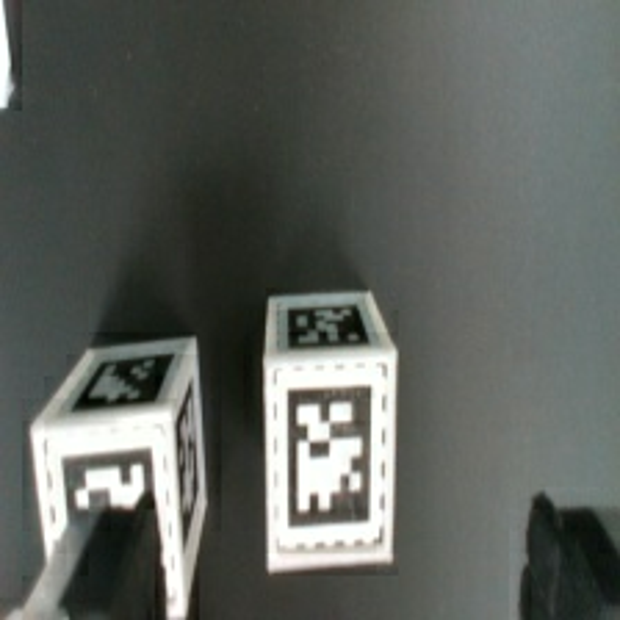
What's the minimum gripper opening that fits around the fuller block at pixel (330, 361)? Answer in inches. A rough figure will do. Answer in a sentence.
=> Measured across, the fuller block at pixel (330, 361) comes to 1 inch.
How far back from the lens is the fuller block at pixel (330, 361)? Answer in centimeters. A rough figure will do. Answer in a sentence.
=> The fuller block at pixel (330, 361) has a depth from the camera of 10 centimeters.
